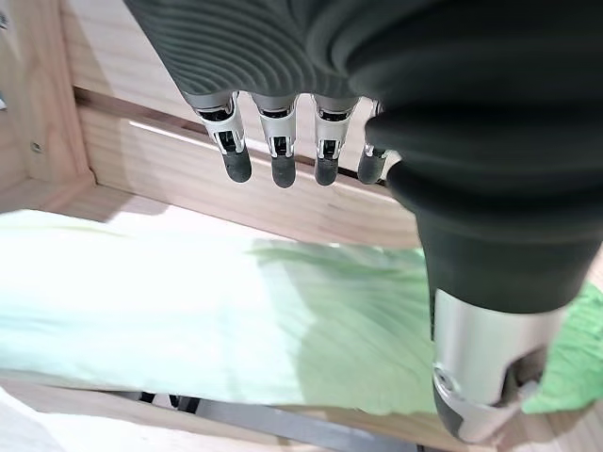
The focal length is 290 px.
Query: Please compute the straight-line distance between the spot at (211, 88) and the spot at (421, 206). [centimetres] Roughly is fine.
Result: about 7 cm
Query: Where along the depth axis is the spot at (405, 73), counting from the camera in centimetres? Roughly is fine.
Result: about 5 cm
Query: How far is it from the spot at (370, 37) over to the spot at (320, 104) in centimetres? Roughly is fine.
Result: about 10 cm
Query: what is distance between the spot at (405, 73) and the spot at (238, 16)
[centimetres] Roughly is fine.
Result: about 4 cm
